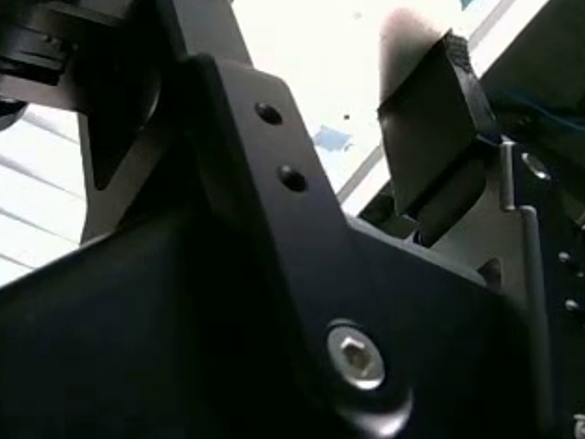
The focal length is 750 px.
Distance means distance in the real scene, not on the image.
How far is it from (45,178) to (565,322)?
417 mm

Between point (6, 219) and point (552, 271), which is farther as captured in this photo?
point (6, 219)

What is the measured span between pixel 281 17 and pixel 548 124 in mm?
1379

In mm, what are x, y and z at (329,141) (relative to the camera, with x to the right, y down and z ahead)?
(8, -17, 163)

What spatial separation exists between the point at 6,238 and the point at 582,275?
17.91 inches

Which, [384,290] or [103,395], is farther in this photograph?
[384,290]

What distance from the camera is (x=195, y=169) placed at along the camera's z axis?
0.290 feet

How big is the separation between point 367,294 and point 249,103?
0.028m

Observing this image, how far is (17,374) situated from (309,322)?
1.00 inches

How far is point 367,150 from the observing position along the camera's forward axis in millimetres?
457

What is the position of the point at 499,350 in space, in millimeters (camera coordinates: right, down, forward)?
(26, 16, 94)

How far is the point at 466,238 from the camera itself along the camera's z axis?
4.88 inches

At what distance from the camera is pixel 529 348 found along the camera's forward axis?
0.089m

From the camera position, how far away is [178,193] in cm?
9.1

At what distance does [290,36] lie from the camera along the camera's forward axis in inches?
5.72

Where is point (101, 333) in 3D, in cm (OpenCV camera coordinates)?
(-1.7, 1.0, 6.8)

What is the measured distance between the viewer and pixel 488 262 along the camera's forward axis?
0.367ft

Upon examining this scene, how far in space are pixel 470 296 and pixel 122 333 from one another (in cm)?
4.9

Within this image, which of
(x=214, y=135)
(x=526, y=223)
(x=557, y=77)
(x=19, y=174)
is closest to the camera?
(x=214, y=135)

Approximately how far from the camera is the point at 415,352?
86 mm

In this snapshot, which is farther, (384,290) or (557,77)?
(557,77)

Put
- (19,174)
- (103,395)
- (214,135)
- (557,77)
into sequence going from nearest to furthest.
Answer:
(103,395), (214,135), (19,174), (557,77)

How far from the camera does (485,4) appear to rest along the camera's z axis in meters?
0.394
